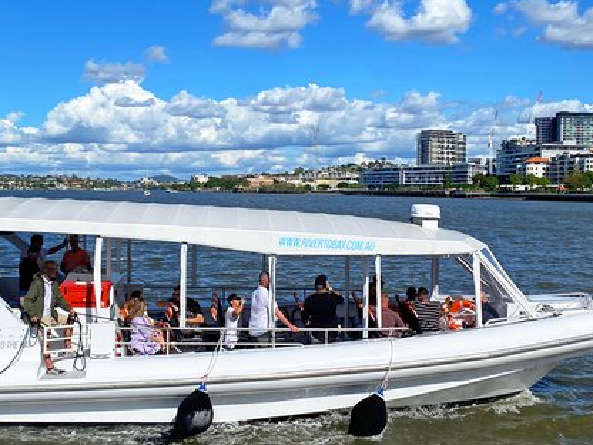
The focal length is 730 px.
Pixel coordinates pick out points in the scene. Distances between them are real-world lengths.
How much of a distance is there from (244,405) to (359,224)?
2.81 meters

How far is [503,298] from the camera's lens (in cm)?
1046

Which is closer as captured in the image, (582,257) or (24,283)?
(24,283)

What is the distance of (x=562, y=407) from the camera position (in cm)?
1094

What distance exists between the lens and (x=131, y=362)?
8456mm

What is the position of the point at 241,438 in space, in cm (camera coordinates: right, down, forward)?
(-67, 257, 884)

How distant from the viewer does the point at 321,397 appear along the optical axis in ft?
29.3

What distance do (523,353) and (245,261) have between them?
16.1 metres

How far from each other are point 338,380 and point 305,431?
90 centimetres

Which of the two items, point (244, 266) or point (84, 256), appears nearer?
point (84, 256)

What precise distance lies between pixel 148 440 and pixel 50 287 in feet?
7.01

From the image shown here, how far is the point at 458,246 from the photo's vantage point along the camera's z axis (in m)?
9.59

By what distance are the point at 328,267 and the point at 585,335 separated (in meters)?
14.2

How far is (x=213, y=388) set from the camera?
8.43 meters

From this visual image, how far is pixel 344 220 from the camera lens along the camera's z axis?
33.0 ft

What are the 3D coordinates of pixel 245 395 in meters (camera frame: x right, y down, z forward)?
(-0.61, 2.03, 8.71)

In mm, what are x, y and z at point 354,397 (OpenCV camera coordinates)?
(677, 2089, 9001)

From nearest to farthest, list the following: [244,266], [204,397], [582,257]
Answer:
[204,397], [244,266], [582,257]

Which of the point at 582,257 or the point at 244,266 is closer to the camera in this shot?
the point at 244,266

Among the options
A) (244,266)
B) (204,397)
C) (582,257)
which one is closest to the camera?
(204,397)

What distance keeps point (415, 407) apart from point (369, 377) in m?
1.30

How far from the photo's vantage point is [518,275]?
80.7 feet

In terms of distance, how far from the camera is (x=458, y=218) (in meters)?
66.4
